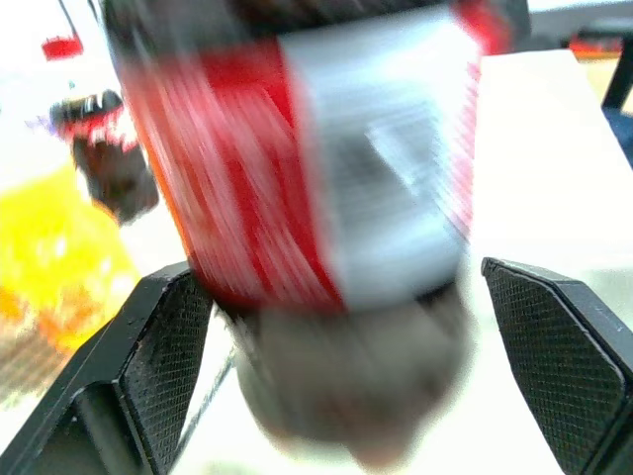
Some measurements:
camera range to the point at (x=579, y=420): 6 cm
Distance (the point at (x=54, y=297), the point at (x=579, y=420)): 21 cm
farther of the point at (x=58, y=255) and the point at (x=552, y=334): the point at (x=58, y=255)
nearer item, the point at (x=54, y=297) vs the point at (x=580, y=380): the point at (x=580, y=380)
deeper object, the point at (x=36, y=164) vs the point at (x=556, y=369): the point at (x=36, y=164)
